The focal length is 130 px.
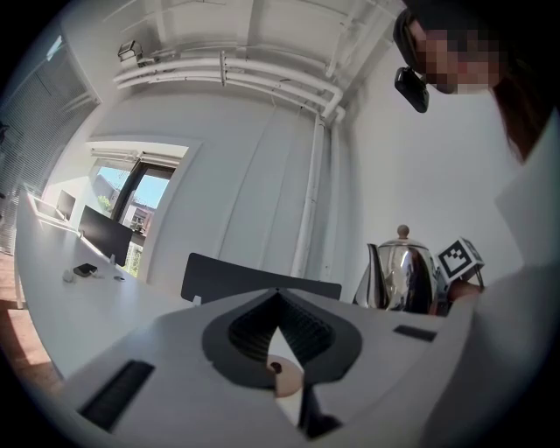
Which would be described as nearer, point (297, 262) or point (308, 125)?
point (297, 262)

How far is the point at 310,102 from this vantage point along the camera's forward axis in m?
1.233

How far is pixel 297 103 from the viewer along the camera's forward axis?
120.7 cm

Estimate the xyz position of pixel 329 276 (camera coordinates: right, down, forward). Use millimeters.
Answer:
(347, 365, 835)

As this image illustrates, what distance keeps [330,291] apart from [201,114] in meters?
1.885

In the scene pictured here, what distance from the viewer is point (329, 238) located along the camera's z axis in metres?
0.917

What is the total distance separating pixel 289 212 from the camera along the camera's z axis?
0.986 meters

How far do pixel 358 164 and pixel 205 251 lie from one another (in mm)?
1558

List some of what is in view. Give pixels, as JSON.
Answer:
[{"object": "kettle", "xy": [407, 276]}]

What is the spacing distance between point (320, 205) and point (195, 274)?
0.991 meters

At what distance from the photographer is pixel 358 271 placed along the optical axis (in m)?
0.880

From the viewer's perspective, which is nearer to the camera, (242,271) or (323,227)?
(242,271)

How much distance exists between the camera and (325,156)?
1.222 m

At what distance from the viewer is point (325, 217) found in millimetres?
1049

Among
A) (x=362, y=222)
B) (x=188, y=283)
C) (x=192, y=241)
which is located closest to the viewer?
(x=188, y=283)

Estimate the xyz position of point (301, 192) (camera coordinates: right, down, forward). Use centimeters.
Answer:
(18.4, -25.0, 104.7)

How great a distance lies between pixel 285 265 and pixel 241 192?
0.614 metres

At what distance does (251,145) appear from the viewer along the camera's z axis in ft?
3.439
